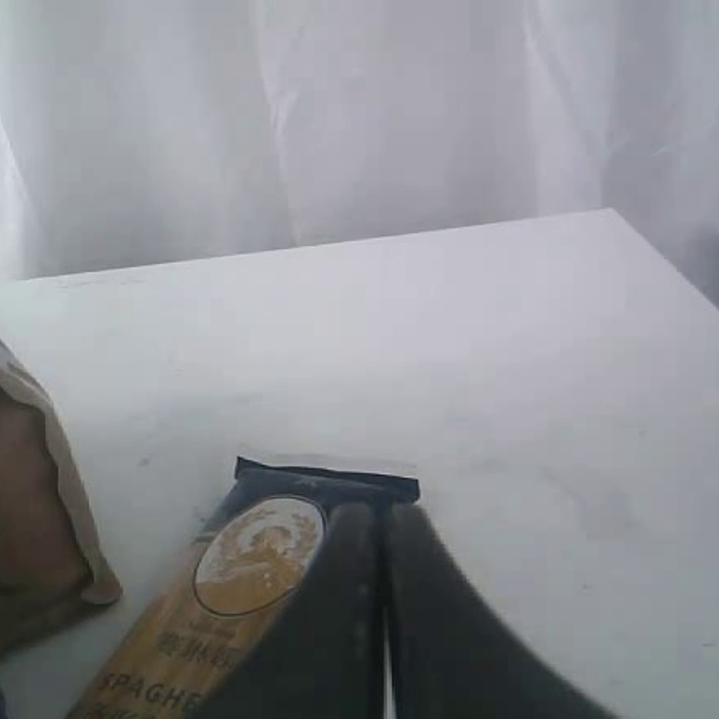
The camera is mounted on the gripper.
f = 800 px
Query: How far is the long spaghetti pack located at (221, 599) beyond where the jaws currently end, along the gripper axis (mm)?
Result: 174
Query: Where is the long spaghetti pack located at (221, 599) left-right relative to the gripper fingers, and how far (mm)? Positive means right.
Result: -59
